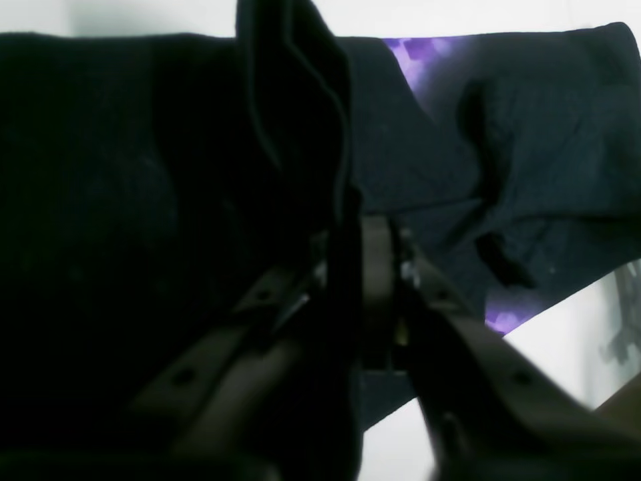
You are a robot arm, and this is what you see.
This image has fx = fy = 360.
Operator: How far does point <451, 109> lie from the point of view of this shot? Use cm. Tell me briefly.
Robot: 19 cm.
Operator: How far does point <151, 170> lie from the point of view of this shot? Use cm. Tell me briefly.
Robot: 13 cm.
Operator: How far does point <474, 83> lie from the point of view of this shot? Use cm. Tell me briefly.
Robot: 20 cm.
Operator: How far does point <527, 53> lie from the point of view of this shot? Use cm. Tell me briefly.
Robot: 22 cm.
Operator: How far does point <75, 273> lie from the point of view of this shot? Use cm. Tell me briefly.
Robot: 12 cm.
